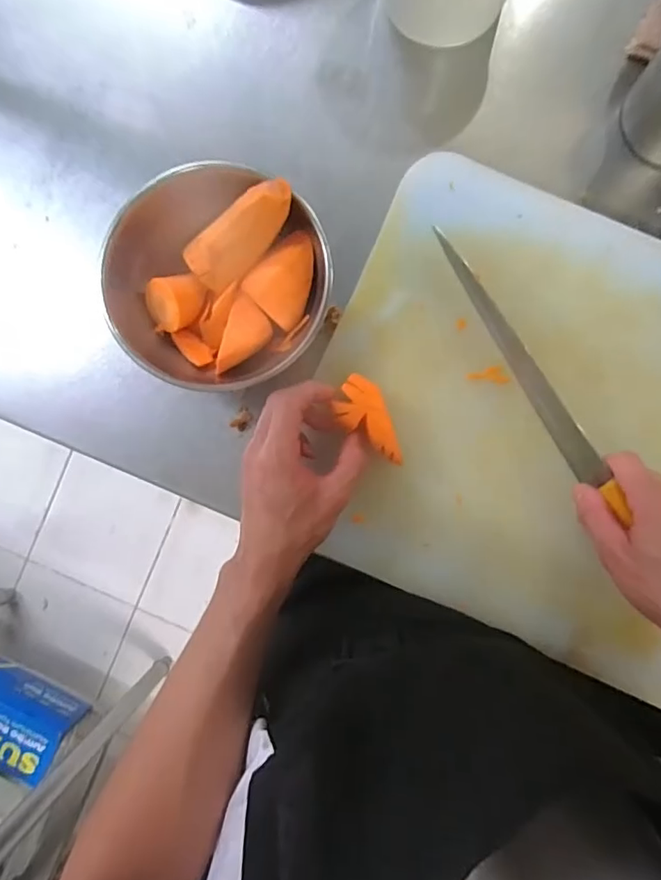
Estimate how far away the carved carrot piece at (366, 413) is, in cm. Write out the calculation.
Endpoints: (332, 405), (402, 454)
Actual size ≈ 6.4 cm
Size in pixels = √((402 − 332)² + (454 − 405)²) = 85 px
Focal length ≈ 530 px
Distance from the camera = focal length × actual size / size in pixels = 530 × 6.4 / 85 = 39.9 cm
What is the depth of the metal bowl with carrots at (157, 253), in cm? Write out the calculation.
Endpoints: (100, 275), (333, 275)
Actual size ≈ 18.7 cm
Size in pixels = 333 − 100 = 233 px
Distance from the camera = focal length × actual size / size in pixels = 530 × 18.7 / 233 = 42.5 cm
